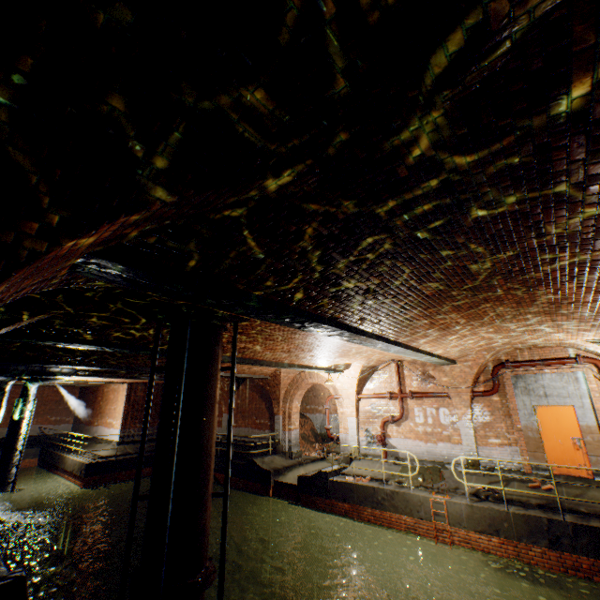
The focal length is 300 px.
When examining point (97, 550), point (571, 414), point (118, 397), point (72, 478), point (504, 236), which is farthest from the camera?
point (118, 397)

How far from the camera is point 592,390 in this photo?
9562 mm

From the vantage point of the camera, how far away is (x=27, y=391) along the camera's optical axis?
16.6 metres

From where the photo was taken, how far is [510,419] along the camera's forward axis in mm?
10828

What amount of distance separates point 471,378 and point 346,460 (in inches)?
263

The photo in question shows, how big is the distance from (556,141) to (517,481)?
39.9ft

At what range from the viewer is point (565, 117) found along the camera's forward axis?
1829mm

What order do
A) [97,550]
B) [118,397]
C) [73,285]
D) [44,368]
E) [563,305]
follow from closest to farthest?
[73,285], [563,305], [44,368], [97,550], [118,397]

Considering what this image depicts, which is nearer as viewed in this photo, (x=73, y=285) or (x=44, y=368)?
(x=73, y=285)

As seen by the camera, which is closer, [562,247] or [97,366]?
[562,247]

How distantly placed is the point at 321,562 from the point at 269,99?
50.1 feet

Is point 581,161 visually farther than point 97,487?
No

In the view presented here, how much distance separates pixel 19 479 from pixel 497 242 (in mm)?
31137

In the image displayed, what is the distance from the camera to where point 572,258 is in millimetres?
3660

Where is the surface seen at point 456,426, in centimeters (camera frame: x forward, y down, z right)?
(1187, 499, 617)

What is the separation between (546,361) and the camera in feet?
34.2

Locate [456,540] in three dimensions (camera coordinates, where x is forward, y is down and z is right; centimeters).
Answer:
(923, 740, 480)

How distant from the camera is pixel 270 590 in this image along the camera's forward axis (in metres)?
12.6

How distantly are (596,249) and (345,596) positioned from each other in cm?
1373

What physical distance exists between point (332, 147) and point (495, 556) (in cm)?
1181

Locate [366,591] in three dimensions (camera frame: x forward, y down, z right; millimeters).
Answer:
(10516, 10203, 2317)

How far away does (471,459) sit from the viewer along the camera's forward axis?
1115 cm

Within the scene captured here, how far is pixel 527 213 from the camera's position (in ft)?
9.32
